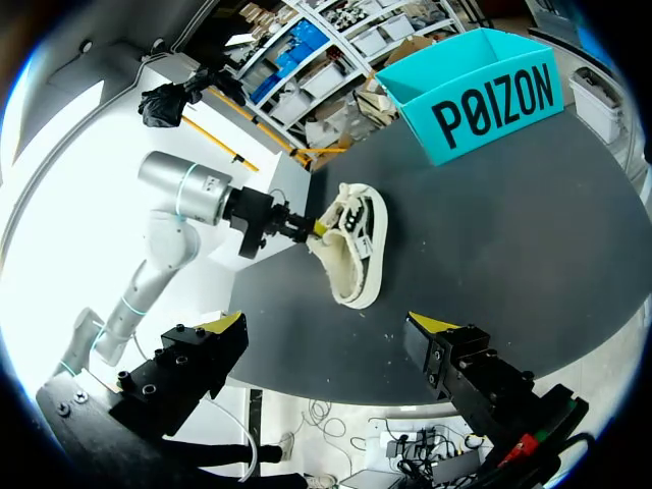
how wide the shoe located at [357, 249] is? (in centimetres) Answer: About 13.5 centimetres, judging by the image.
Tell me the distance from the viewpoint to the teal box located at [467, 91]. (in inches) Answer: 9.2 inches.
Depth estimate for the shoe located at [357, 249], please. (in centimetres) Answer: 33.6 centimetres or so.
